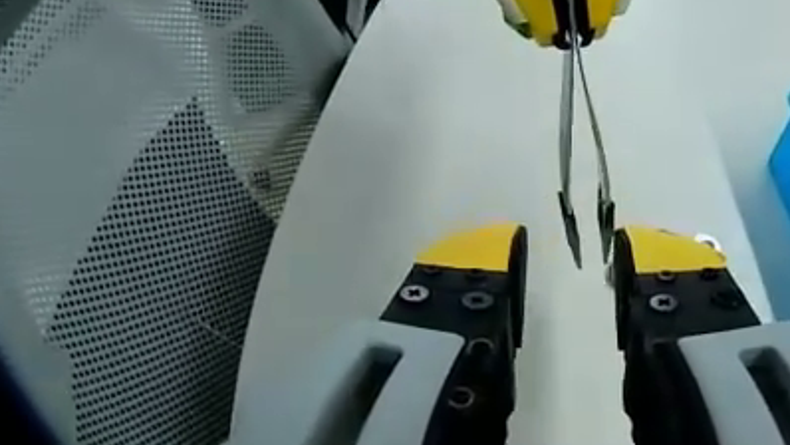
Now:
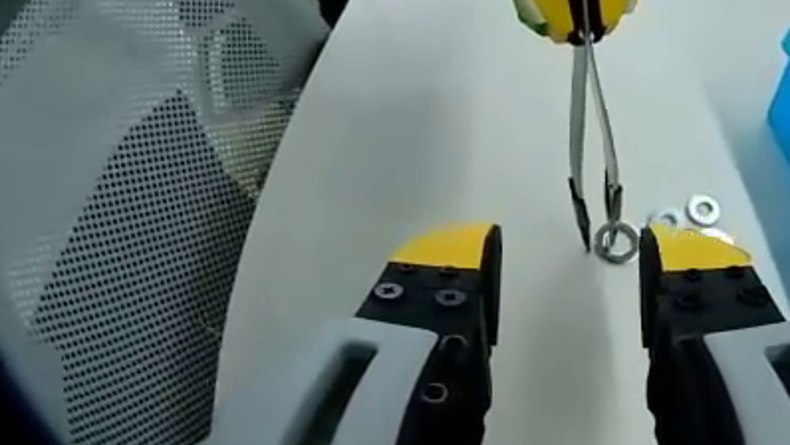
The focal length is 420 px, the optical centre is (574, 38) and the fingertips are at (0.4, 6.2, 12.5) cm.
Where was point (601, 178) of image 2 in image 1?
[594, 195]
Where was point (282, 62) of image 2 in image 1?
[299, 70]
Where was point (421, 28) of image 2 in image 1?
[440, 53]
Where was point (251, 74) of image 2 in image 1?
[266, 77]
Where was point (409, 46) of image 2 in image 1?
[428, 70]
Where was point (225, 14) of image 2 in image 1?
[240, 17]
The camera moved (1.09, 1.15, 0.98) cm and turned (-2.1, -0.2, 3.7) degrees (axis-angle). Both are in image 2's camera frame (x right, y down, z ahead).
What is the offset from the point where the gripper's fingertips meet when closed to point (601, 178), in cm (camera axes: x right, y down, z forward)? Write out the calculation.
Same point in image 1: (594, 195)
Lens distortion: too large to triangulate
Depth by eye ≈ 17.6 cm
Right of the camera ≈ 1.2 cm
Down from the camera ≈ 6.1 cm
Offset = (right, down, depth) − fingertips = (1.2, 6.1, 17.6) − (0.4, 6.2, 12.5) = (0.8, -0.1, 5.1) cm
Between the fingers? no
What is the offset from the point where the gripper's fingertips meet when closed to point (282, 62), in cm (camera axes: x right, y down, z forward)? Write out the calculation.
Same point in image 1: (299, 70)
Lens distortion: too large to triangulate
Depth by eye ≈ 22.3 cm
Right of the camera ≈ -18.8 cm
Down from the camera ≈ 1.5 cm
Offset = (right, down, depth) − fingertips = (-18.8, 1.5, 22.3) − (0.4, 6.2, 12.5) = (-19.2, -4.7, 9.8) cm
Between the fingers? no
